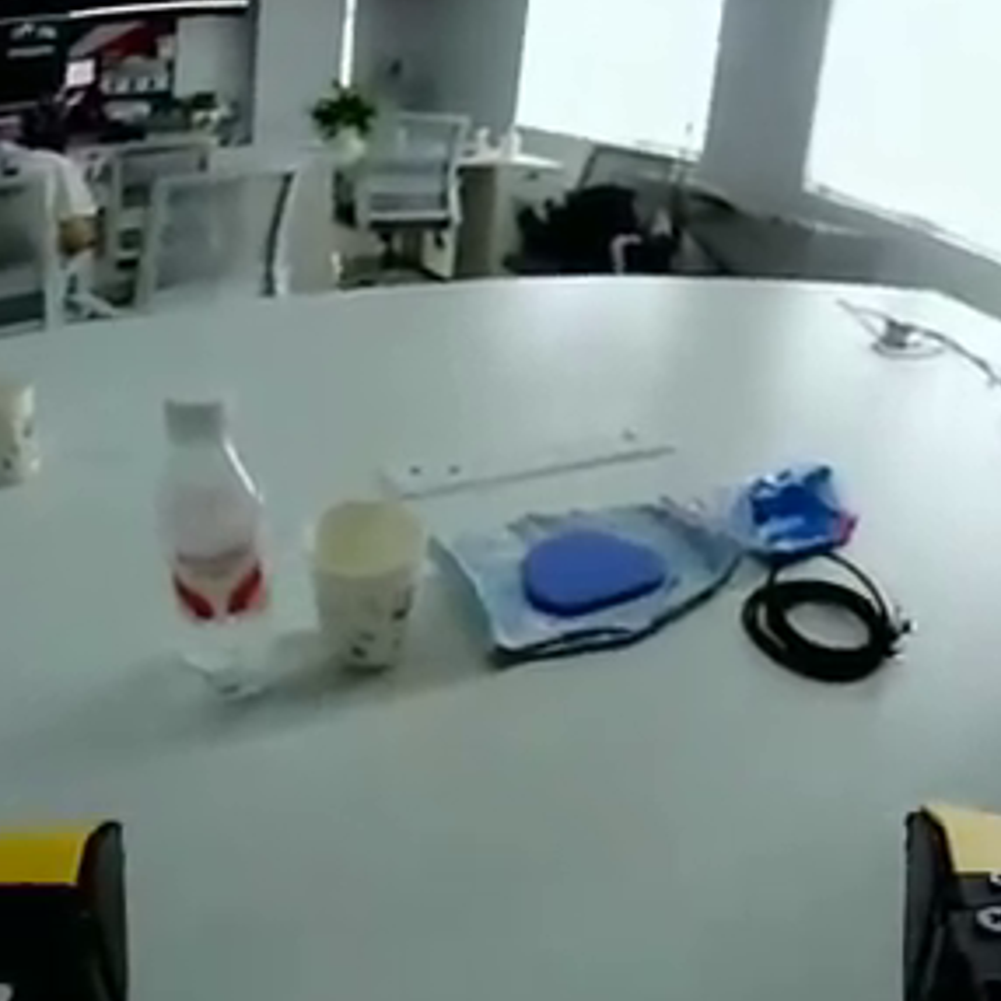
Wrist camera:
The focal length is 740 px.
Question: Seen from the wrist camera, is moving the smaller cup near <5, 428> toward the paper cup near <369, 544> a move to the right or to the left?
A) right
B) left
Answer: A

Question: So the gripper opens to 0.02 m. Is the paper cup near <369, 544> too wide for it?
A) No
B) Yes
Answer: B

